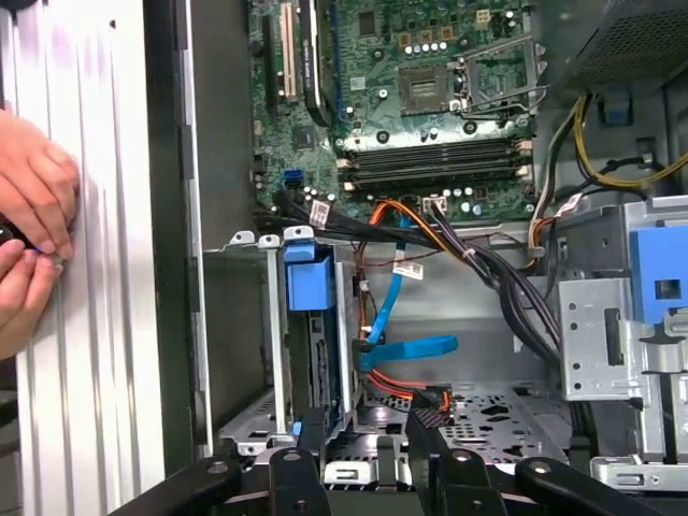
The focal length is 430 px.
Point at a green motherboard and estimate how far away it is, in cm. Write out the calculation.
Pixel: (388, 99)
Endpoints: (254, 111), (527, 111)
Span in the image = 527 - 254 = 273 px
Physical span ≈ 24.4 cm
Distance = focal length × physical span / span in the image = 430 × 24.4 / 273 = 38.4 cm
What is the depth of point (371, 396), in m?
0.346
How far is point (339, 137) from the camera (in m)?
0.386
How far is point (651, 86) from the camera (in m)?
0.331
